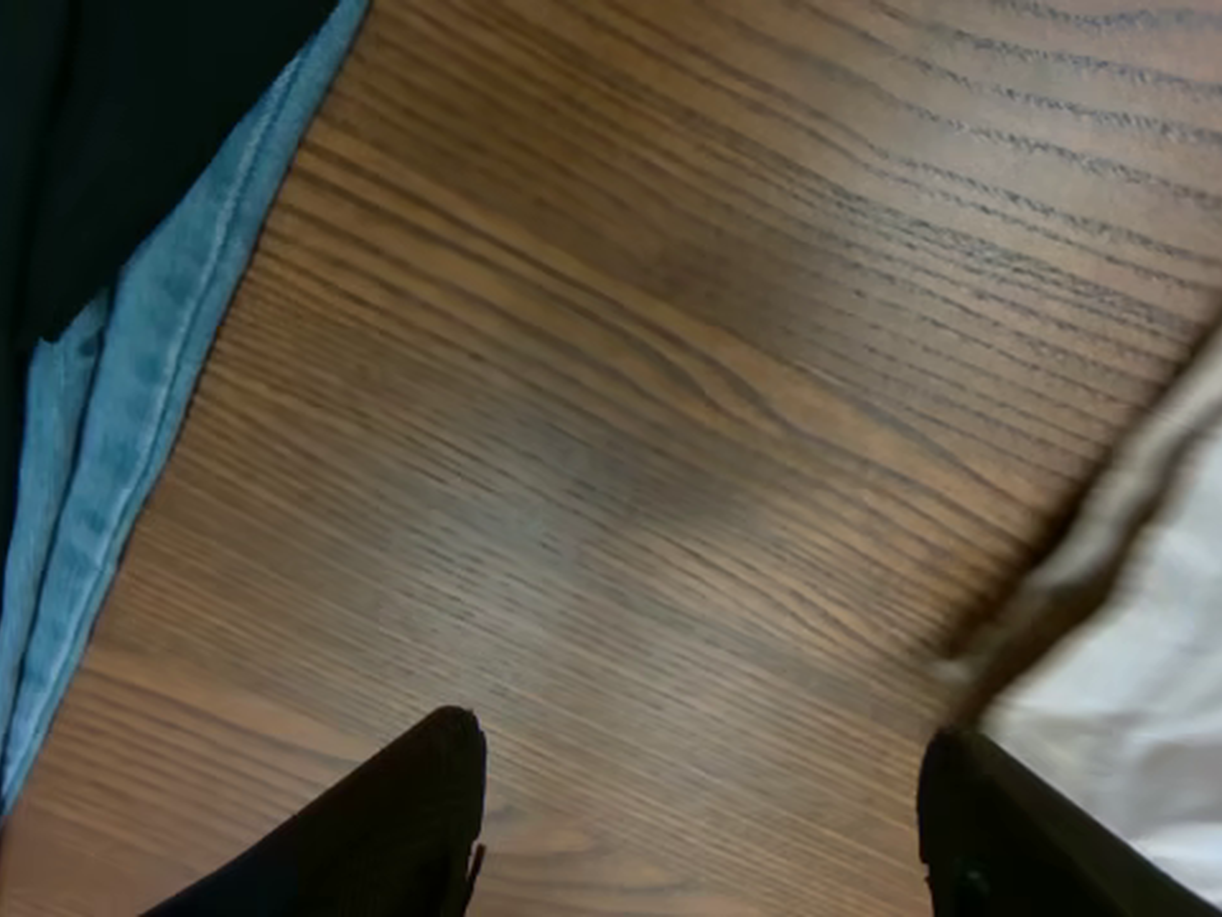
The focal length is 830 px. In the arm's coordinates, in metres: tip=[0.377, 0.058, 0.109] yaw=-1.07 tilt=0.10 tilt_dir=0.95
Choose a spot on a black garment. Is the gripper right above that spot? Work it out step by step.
Black garment: pixel (70, 100)
Where the gripper would land: (725, 428)
Error right in the picture ≈ -0.135 m
Error up in the picture ≈ 0.074 m
Picture right, in the arm's axes = (cos(yaw), sin(yaw)) = (cos(-1.07), sin(-1.07)) = (0.480, -0.877)
Picture up, in the arm's axes = (-sin(yaw), cos(yaw)) = (0.877, 0.480)
Move = error right · picture right + error up · picture up = -0.135 · (0.480, -0.877) + 0.074 · (0.877, 0.480) = (0.000, 0.154) m
Target = tip + move = (0.377, 0.058) + (0.000, 0.154) = (0.377, 0.212) m
Length of the move = √(0.000² + 0.154²) = 0.154 m
Lined up (within 0.02 m)? 0.154 ≥ 0.02, so no
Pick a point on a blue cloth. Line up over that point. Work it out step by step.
Blue cloth: pixel (113, 373)
Where the gripper would land: (725, 428)
Error right in the picture ≈ -0.149 m
Error up in the picture ≈ 0.014 m
Picture right, in the arm's axes = (cos(yaw), sin(yaw)) = (cos(-1.07), sin(-1.07)) = (0.480, -0.877)
Picture up, in the arm's axes = (-sin(yaw), cos(yaw)) = (0.877, 0.480)
Move = error right · picture right + error up · picture up = -0.149 · (0.480, -0.877) + 0.014 · (0.877, 0.480) = (-0.059, 0.137) m
Target = tip + move = (0.377, 0.058) + (-0.059, 0.137) = (0.318, 0.195) m
Length of the move = √((-0.059)² + 0.137²) = 0.149 m
Already lined up (within 0.02 m)? 0.149 ≥ 0.02, so no
